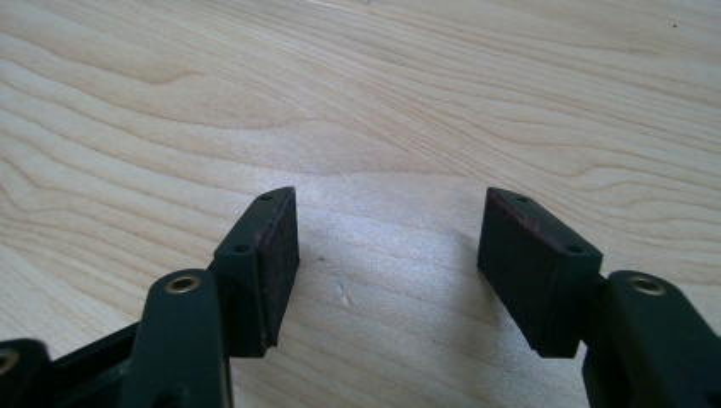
[request] hey which is further back, the spot at pixel (157, 111) or the spot at pixel (691, 259)
[reply] the spot at pixel (157, 111)
[request] hey which is further back, the spot at pixel (483, 317) or the spot at pixel (357, 126)
[reply] the spot at pixel (357, 126)
[request] hey which is further back, the spot at pixel (599, 63) or the spot at pixel (301, 286)
[reply] the spot at pixel (599, 63)
[request] So how far away from us is the spot at pixel (519, 46) in this picture? Use cm.
[reply] 15.7cm
[request] Find the distance between the spot at pixel (519, 46) and the spot at pixel (301, 286). Use cm.
[reply] 13.4cm
[request] Distance between the spot at pixel (157, 111) and the spot at pixel (483, 317) please
Use cm.
[reply] 13.4cm
[request] What's the as-the-crow-flies distance from the spot at pixel (357, 126) to the spot at pixel (691, 259)? Use cm.
[reply] 11.3cm
